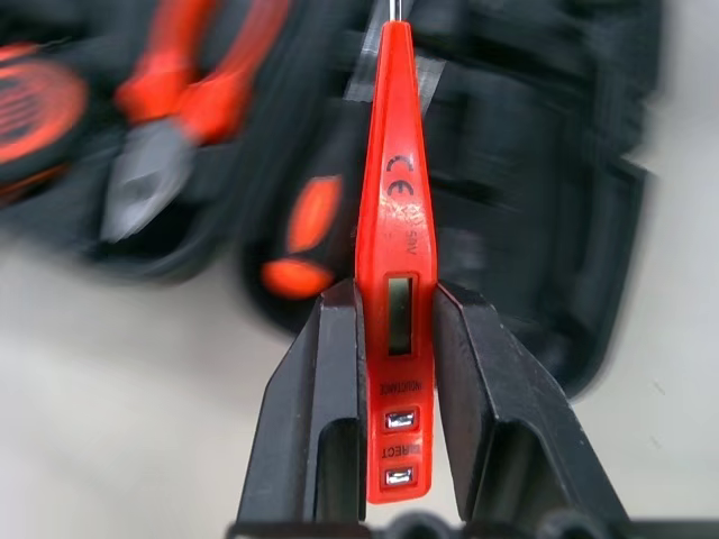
[INFO] distance from the orange tester pen @ 391,243 to the spot at 520,30: 0.165 meters.
[INFO] the spot at 251,240 distance from viewpoint: 0.161 meters.
[INFO] the spot at 520,30 vs the orange tester pen @ 391,243 nearer: The orange tester pen @ 391,243.
[INFO] the spot at 288,391-the spot at 375,237 closer to camera: The spot at 288,391.
[INFO] the spot at 510,274 compared to the spot at 282,408, nearer: The spot at 282,408.
